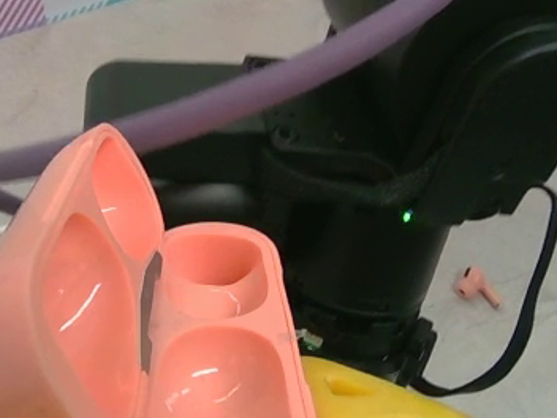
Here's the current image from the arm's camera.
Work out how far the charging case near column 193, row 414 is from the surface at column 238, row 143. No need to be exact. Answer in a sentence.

distance from the charging case near column 193, row 414 to the surface at column 238, row 143 is roughly 10 cm

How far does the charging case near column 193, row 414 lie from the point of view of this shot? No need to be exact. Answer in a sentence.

The camera sees the charging case near column 193, row 414 at a depth of 7 cm.

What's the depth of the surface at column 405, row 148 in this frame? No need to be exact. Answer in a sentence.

Looking through the camera, the surface at column 405, row 148 is about 16 cm away.

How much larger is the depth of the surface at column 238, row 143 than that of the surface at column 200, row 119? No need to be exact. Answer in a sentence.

The additional distance from the camera to the surface at column 238, row 143, beyond the surface at column 200, row 119, is 4 cm.

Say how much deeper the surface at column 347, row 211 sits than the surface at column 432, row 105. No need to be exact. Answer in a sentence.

Along the optical axis, the surface at column 347, row 211 is offset behind the surface at column 432, row 105 by 4 cm.

